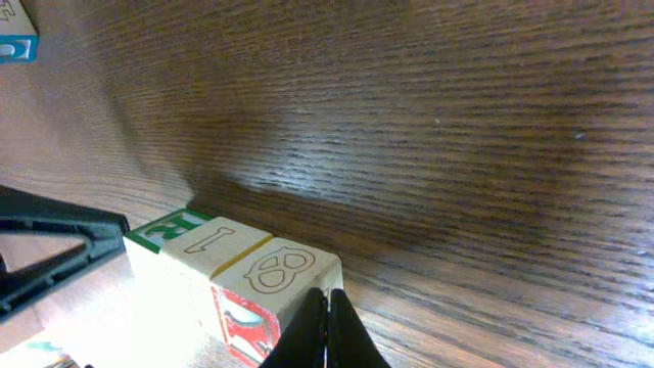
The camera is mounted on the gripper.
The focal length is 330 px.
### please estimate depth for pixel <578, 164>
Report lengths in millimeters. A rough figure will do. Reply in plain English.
Close to 64 mm.

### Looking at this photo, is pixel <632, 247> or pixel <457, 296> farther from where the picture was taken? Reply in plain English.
pixel <457, 296>

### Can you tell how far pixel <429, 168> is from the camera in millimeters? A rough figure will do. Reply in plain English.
Estimated at 82 mm.

